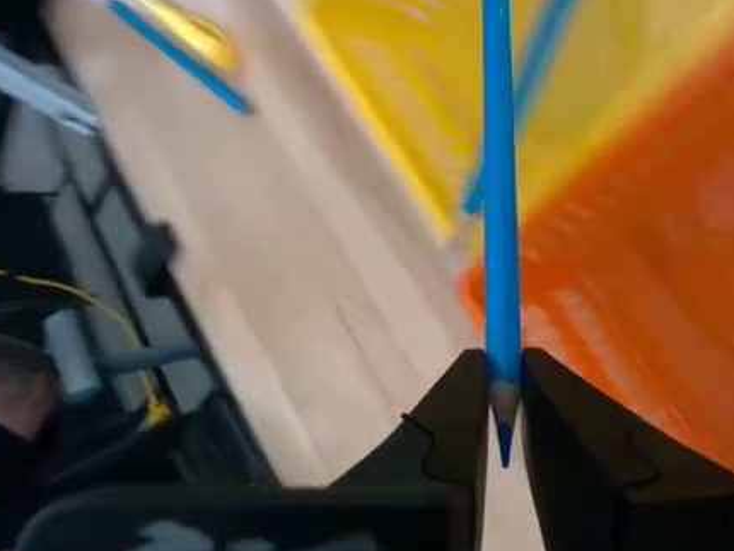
Which way does the thin blue pen seen at 200,72 need to move relative to the camera to reach the blue stick seen at 553,19, farther or closer?
closer
quick one: does the blue stick seen at 553,19 move right or left to get to the thin blue pen seen at 200,72?
left
gripper needs to close in on the blue stick seen at 553,19 — up or down in the frame?
up
